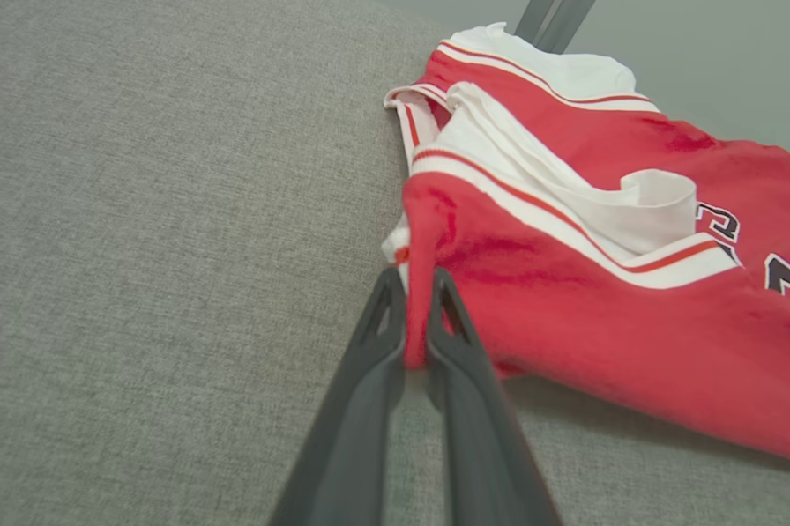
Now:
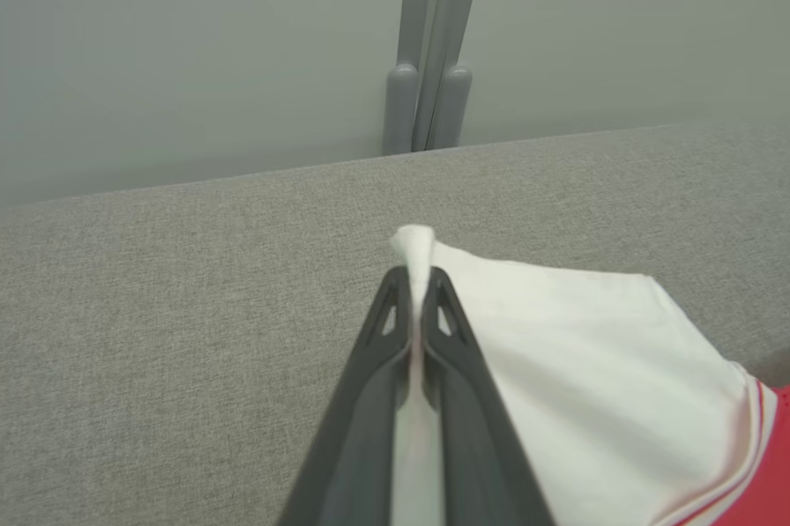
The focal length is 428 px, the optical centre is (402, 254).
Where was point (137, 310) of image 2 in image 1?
[309, 4]
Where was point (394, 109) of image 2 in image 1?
hidden
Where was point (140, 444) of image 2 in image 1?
[290, 52]
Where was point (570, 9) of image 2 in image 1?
[675, 43]
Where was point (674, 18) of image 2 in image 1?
[762, 90]
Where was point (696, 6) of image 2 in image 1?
[784, 87]
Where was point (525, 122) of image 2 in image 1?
hidden
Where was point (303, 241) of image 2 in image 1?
[432, 27]
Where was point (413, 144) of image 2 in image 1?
hidden
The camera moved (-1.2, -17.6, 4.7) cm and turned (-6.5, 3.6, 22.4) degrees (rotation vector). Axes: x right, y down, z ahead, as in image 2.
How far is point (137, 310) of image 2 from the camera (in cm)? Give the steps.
Same point in image 1: (309, 4)
Lens distortion: small
Corrected for the turn = (309, 4) rotated by (6.5, -3.6, -22.4) degrees = (166, -5)
Parallax in y = -5 − 310 = -315 px
Pixels from centre = -5 − 254 = -259 px
Depth = (focal length × move down − pixels from centre × move ahead) ÷ parallax = (428 × (-17.6) − (-259) × 4.7) ÷ (-315) = (-7532.8 − (-1217.3)) ÷ (-315) = -6315.5 ÷ (-315) = 20.0 cm
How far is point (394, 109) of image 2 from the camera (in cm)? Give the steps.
Same point in image 1: hidden, so can't triangulate
Depth ≈ 57.2 cm
